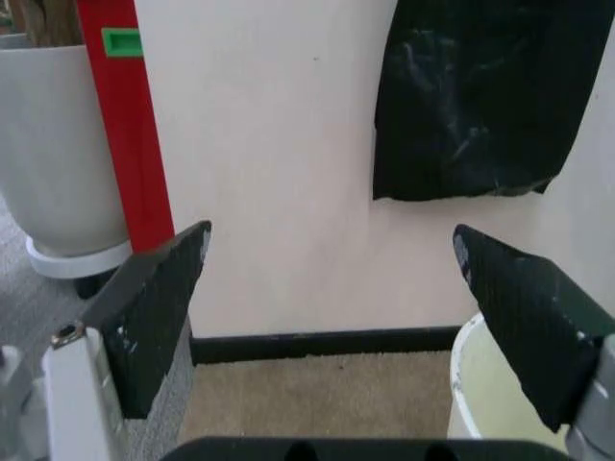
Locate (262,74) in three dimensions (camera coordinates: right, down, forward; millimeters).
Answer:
(-73, -194, 510)

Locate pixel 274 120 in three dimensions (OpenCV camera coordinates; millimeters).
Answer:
(-57, -145, 538)

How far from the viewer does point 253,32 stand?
1.595 feet

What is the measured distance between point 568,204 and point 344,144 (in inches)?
17.99

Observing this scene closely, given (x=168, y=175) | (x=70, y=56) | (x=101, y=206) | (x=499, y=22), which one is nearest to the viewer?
(x=499, y=22)

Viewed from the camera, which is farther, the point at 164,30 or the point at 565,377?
the point at 164,30

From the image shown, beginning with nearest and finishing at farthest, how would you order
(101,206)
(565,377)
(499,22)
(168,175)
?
(565,377) < (499,22) < (168,175) < (101,206)

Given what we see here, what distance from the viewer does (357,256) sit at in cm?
64.6

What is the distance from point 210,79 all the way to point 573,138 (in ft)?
1.984

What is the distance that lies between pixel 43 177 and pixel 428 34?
2.833 ft

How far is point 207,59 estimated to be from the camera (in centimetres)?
49.8

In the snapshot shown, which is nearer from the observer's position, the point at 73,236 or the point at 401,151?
the point at 401,151

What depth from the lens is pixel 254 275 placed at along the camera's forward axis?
655 mm

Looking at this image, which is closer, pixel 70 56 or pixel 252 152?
pixel 252 152

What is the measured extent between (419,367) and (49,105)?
0.942 m

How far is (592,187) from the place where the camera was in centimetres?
60.0

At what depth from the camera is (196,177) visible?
0.571m

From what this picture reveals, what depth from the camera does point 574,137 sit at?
1.693 feet

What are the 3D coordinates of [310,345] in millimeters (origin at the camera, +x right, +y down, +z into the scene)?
(9, 197, 723)

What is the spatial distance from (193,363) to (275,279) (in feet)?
0.835

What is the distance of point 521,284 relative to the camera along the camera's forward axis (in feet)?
0.308

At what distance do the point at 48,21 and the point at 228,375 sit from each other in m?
0.781

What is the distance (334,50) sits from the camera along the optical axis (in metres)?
0.500
